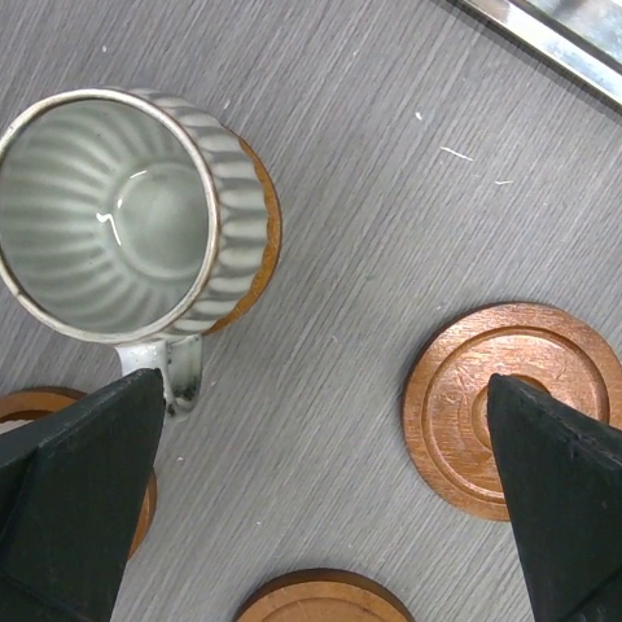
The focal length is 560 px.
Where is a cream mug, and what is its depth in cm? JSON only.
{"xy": [125, 210], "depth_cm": 26.5}
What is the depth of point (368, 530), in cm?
29.2
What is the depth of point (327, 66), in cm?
26.2
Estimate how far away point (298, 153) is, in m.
0.27
